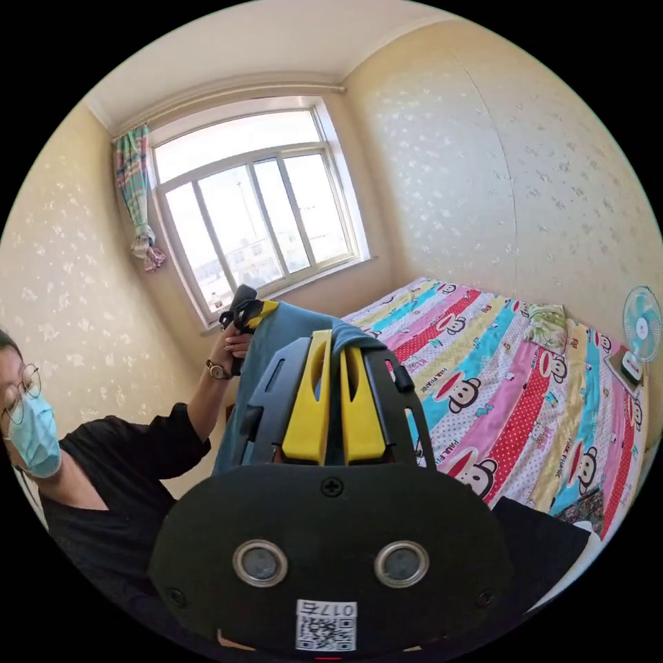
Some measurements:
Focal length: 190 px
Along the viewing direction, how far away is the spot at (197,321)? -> About 1.41 m.
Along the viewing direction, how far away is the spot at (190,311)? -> About 1.37 m.
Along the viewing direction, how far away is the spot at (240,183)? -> About 1.34 m.
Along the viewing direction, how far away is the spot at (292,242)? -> About 1.75 m.
